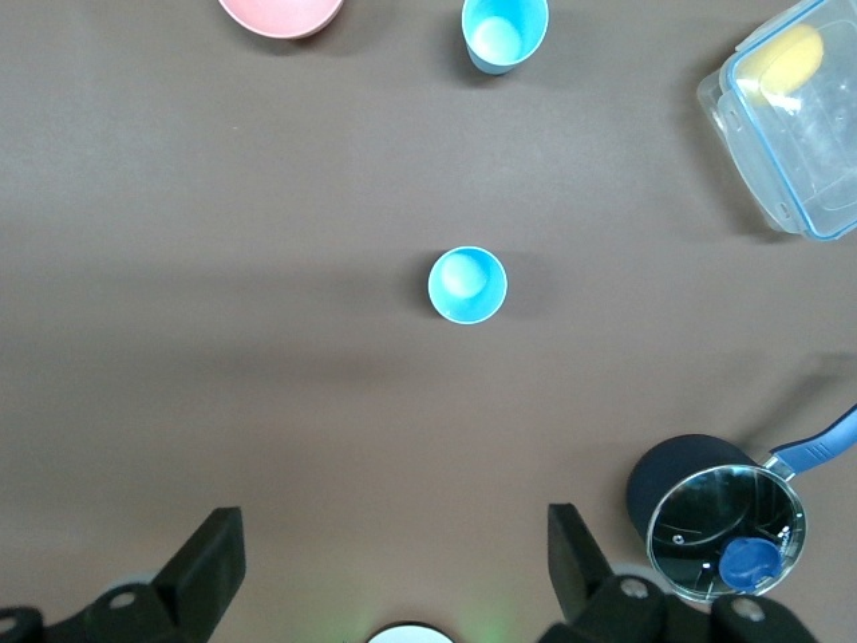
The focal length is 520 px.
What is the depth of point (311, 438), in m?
0.635
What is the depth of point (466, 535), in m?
0.661
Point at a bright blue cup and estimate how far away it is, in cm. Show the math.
Position in the image: (469, 281)
Edge pixels: (429, 285), (506, 285)
Span in the image = 506 - 429 = 77 px
Physical span ≈ 8.3 cm
Depth = focal length * physical span / span in the image = 520 * 8.3 / 77 = 56.1 cm
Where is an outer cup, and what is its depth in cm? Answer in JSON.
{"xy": [504, 30], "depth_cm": 51.4}
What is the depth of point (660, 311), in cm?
58.9
